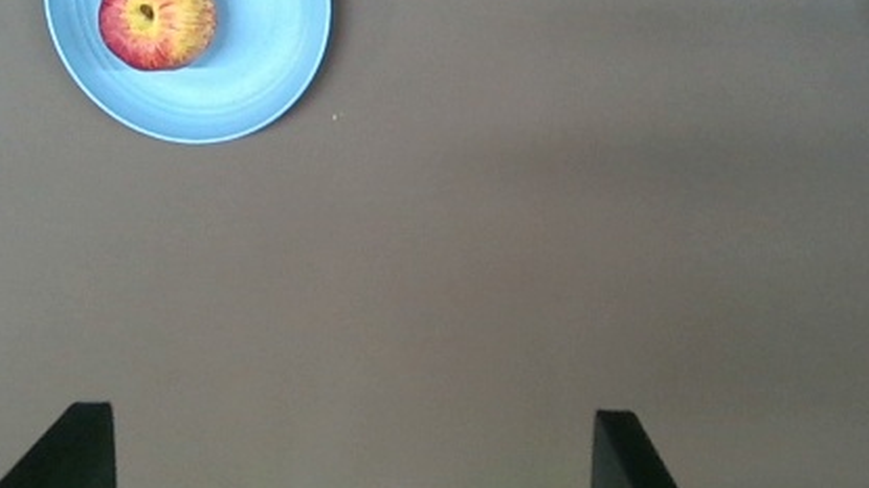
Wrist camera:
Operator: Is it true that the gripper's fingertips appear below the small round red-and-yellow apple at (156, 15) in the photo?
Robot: Yes.
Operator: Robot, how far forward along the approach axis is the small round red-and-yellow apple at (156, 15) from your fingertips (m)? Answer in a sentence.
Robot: Along where the gripper points, the separation between its tips and the small round red-and-yellow apple at (156, 15) is 0.368 m.
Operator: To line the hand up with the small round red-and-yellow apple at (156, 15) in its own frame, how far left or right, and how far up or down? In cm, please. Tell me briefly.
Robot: The gripper should go 15.1 cm left and 11.6 cm up.
